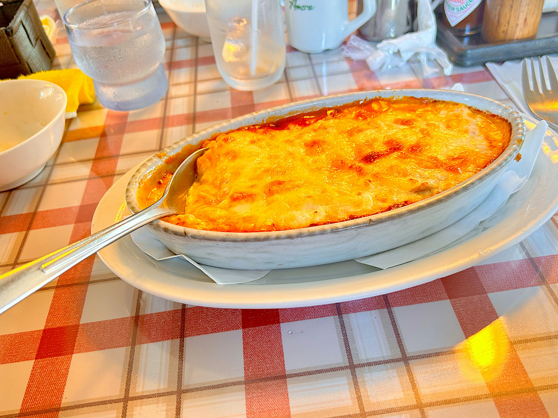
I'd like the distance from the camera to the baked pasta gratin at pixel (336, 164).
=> 13.1 inches
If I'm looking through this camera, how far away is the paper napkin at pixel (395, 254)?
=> 11.8 inches
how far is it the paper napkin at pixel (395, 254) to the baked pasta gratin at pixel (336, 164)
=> 2.5 inches
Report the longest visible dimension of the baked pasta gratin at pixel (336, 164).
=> 8.2 inches
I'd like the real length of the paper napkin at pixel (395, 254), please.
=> 7.9 inches
